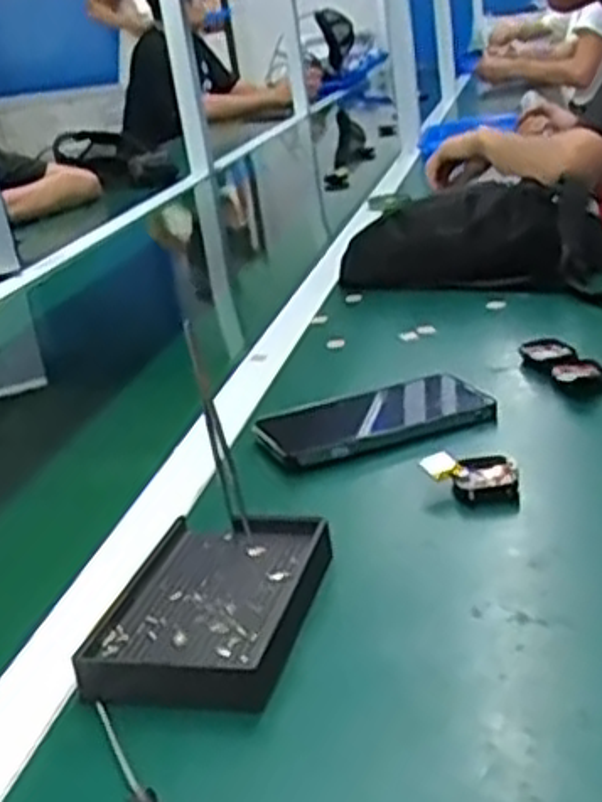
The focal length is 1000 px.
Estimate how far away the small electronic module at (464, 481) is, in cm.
60.3
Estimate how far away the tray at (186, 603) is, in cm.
49.9
